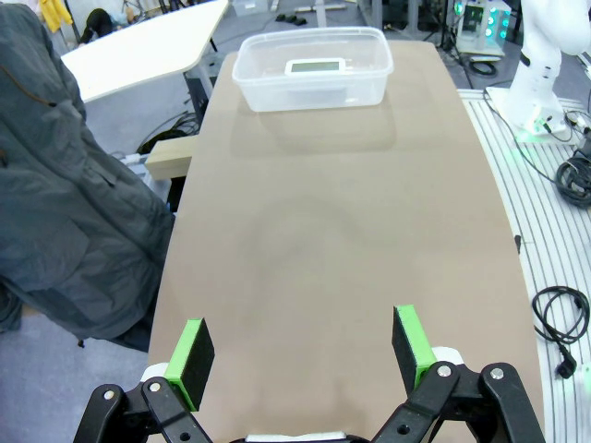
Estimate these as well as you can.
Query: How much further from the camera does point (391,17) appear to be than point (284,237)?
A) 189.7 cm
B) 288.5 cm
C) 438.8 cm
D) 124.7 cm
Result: A
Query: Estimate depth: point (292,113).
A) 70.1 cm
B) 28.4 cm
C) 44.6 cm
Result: A
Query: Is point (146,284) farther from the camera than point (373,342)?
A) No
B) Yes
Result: B
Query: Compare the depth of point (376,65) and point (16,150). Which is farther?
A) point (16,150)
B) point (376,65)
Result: B
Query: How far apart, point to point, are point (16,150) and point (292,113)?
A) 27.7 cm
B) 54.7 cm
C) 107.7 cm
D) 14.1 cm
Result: B
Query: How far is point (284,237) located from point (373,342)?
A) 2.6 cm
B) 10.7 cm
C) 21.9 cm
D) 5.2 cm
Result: C
